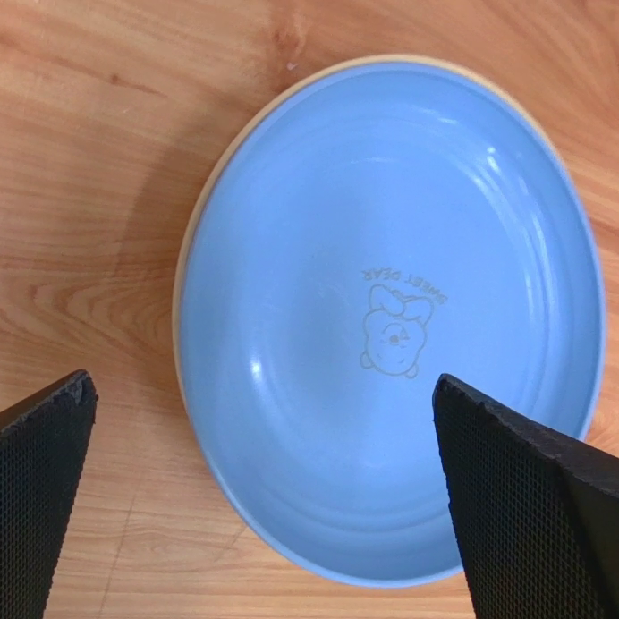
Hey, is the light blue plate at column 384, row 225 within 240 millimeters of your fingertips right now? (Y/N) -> Y.
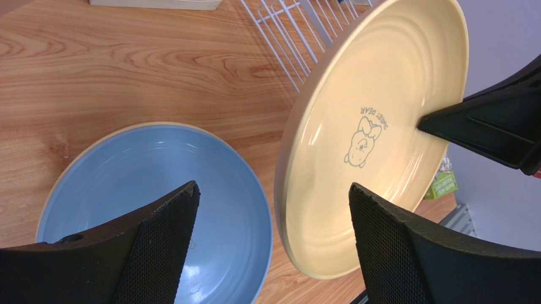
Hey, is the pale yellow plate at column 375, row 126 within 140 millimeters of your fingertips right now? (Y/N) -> Y.
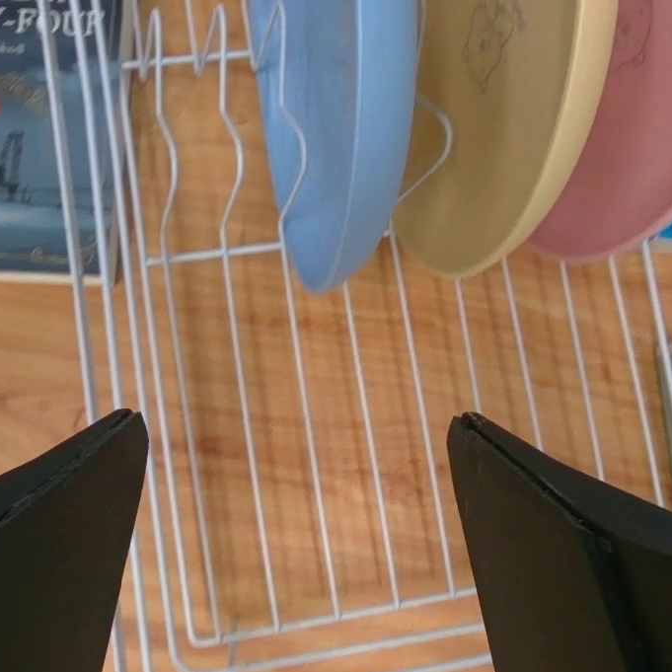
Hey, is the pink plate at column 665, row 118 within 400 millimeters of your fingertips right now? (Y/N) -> Y.
